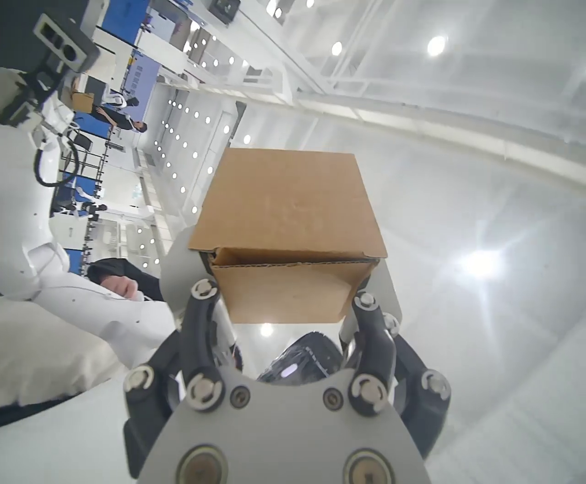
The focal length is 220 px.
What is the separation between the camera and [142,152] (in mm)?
7597

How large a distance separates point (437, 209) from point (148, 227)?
8.966 metres

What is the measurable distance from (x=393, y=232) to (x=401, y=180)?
1286mm

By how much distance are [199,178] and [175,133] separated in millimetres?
2029

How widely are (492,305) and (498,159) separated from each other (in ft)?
9.513

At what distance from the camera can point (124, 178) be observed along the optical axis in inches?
269.00

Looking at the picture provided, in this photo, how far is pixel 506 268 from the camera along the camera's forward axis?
4.121 m

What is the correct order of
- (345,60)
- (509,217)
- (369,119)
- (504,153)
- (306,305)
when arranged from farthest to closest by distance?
(345,60), (369,119), (509,217), (504,153), (306,305)

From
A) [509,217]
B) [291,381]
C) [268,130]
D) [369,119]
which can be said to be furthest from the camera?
[268,130]

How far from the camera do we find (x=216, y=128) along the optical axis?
764.0 centimetres

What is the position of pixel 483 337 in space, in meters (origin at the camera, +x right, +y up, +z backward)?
(4.030, -1.886, -4.185)

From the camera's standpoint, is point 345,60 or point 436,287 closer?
point 436,287

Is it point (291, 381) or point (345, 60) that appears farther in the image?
point (345, 60)

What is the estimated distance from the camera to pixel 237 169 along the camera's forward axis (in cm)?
11.8

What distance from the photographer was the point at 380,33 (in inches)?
214.80

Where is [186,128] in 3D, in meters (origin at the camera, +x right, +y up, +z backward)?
(-3.719, 4.319, -7.992)

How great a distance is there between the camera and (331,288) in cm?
10.7

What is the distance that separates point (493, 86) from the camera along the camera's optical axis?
3.849 m

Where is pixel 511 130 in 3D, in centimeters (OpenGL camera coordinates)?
(379.4, 191.4, -333.6)

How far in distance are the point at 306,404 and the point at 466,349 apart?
6124mm

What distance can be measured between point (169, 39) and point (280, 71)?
308.8 centimetres

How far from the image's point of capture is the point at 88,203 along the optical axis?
4.863 metres
